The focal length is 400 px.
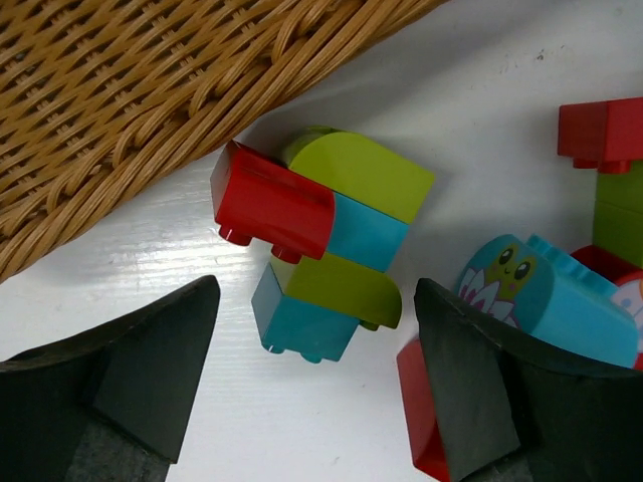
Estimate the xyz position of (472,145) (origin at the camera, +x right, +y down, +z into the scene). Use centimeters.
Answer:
(5.8, -3.8, 15.8)

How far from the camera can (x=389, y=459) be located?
204 mm

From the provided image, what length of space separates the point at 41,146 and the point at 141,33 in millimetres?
63

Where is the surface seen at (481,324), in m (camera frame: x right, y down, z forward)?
(0.038, 0.021, 0.097)

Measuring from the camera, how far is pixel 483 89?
0.500 ft

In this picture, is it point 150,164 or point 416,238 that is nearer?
point 150,164

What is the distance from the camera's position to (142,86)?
0.503 ft

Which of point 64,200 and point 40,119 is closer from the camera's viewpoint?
point 64,200

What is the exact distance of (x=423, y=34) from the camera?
148mm

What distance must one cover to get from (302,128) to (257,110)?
62 mm

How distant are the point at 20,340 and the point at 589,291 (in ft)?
0.826

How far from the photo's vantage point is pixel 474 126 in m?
0.156

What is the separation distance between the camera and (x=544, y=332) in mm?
110

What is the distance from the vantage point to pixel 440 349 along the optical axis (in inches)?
4.55

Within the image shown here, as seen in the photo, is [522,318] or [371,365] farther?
[371,365]

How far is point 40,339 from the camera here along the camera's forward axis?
19.8 centimetres

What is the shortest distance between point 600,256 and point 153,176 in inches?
6.54

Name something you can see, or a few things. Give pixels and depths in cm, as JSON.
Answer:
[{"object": "tray wall", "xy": [151, 91], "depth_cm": 15.5}, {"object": "red brick", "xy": [418, 423], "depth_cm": 13.9}, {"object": "cyan brick", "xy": [562, 310], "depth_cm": 11.1}]
